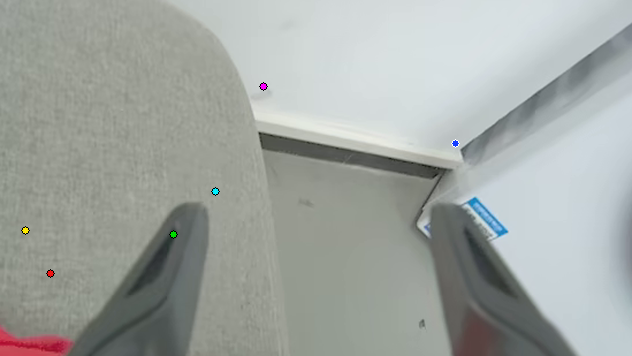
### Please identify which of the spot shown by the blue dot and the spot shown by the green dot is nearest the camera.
the spot shown by the green dot

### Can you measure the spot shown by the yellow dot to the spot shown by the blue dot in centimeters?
~62.8 cm

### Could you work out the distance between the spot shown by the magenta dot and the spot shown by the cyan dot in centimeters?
~37.3 cm

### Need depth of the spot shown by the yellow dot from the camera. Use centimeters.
~22.3 cm

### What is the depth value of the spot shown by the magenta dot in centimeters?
~64.8 cm

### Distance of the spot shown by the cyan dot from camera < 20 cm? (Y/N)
N

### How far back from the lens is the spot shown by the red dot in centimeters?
~22.0 cm

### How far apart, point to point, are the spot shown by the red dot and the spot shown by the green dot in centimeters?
~15.1 cm

